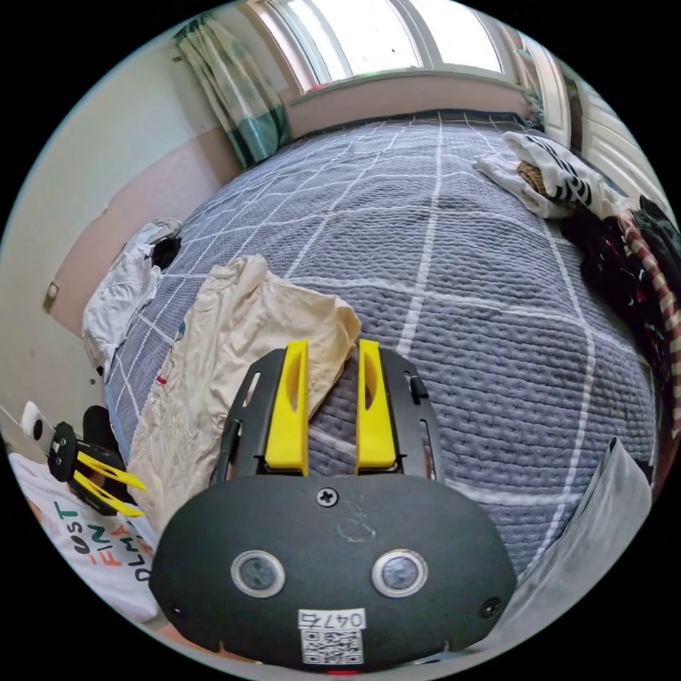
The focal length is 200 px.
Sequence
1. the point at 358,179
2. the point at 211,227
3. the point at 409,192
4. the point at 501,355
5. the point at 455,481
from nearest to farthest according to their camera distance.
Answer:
the point at 455,481
the point at 501,355
the point at 409,192
the point at 358,179
the point at 211,227

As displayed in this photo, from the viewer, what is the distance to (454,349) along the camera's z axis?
0.157 metres

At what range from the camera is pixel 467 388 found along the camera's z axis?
0.460 ft

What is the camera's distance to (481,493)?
102 millimetres

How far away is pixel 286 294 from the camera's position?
0.228 metres

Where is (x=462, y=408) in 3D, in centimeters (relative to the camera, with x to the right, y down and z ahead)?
(9.4, 5.0, 13.5)

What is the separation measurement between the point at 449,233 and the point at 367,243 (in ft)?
0.365

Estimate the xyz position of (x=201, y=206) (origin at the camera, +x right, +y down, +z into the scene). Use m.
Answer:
(-0.986, -0.963, 0.986)

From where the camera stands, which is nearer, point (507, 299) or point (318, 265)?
point (507, 299)

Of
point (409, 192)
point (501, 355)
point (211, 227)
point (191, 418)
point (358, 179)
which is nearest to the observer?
point (501, 355)

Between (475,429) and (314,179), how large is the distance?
2.210 feet

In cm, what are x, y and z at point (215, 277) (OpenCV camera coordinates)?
(-23.3, -12.2, 30.9)

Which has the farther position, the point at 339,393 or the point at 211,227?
the point at 211,227

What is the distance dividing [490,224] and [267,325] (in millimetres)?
322

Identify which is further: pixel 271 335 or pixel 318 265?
pixel 318 265

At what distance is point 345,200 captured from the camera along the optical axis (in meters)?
0.333

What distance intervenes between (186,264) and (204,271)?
0.175 metres

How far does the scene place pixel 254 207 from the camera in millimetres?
482

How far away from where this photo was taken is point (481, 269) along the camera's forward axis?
0.179 m

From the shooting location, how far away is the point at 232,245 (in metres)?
0.396

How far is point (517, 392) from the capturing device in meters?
0.121

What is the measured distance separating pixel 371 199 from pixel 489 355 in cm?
32.6

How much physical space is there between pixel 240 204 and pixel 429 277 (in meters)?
0.726
